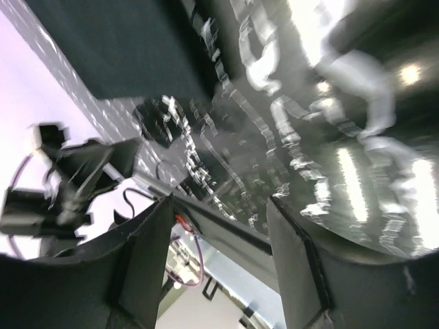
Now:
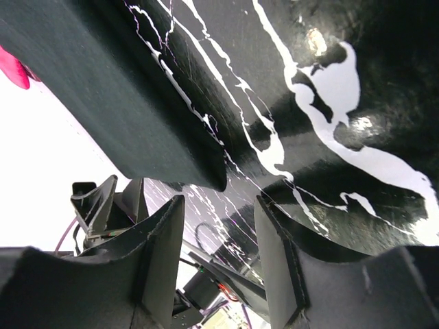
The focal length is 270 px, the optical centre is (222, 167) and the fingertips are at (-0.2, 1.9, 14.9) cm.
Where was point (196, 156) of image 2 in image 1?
[192, 68]
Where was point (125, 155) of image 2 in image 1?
[101, 69]
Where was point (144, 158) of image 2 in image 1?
[125, 71]
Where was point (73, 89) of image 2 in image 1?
out of view
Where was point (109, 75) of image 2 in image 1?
out of view
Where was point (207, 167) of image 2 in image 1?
[200, 79]
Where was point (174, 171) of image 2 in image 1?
[162, 83]
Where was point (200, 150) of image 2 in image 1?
[196, 61]
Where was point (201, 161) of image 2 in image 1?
[196, 73]
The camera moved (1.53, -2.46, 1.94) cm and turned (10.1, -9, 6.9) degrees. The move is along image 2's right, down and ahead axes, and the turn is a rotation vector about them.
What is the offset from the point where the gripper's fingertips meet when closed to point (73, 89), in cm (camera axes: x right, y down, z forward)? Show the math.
Match in image 1: out of view, so can't triangulate
Depth by eye ≈ 24.1 cm
Right of the camera ≈ -13.4 cm
Down from the camera ≈ -7.1 cm
From the fingertips = (right, down, depth) − fingertips = (-13.4, -7.1, 24.1) − (-0.2, 1.9, 14.9) = (-13.2, -9.0, 9.2) cm
Would closing now pinch that exact spot? no
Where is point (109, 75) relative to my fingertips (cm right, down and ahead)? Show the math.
Match in image 1: out of view, so can't triangulate
Depth by eye ≈ 14.6 cm
Right of the camera ≈ -6.2 cm
Down from the camera ≈ -5.1 cm
From the fingertips = (right, down, depth) − fingertips = (-6.2, -5.1, 14.6) − (-0.2, 1.9, 14.9) = (-6.0, -7.0, -0.3) cm
Would closing now pinch that exact spot? no
